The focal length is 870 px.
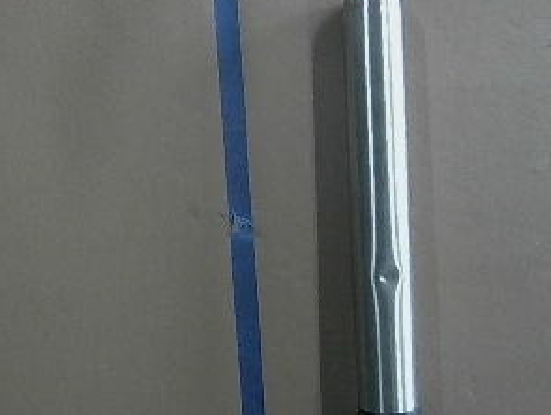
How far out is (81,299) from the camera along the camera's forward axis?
36.5 centimetres

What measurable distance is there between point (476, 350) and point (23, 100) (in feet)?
0.715

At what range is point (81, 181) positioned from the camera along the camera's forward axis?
36.1cm

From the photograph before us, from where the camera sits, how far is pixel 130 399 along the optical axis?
37.0cm

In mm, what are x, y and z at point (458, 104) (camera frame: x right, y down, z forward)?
(77, -43, 369)

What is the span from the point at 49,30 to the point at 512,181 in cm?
20.4

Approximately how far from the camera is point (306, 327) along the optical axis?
37.2 centimetres

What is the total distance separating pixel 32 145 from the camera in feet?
1.177

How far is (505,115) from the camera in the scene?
37.0 centimetres

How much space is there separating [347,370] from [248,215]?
7.9 centimetres

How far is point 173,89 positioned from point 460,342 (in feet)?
0.531

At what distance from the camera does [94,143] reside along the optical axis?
36.0cm

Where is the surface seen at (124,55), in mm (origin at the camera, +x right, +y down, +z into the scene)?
(-63, -63, 358)

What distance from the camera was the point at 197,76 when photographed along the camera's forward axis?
1.184 feet

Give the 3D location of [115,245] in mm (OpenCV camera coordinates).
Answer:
(-67, 16, 364)

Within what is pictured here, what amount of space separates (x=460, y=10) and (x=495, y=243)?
0.325 feet

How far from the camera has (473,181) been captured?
372 millimetres

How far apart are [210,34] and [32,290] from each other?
0.427ft
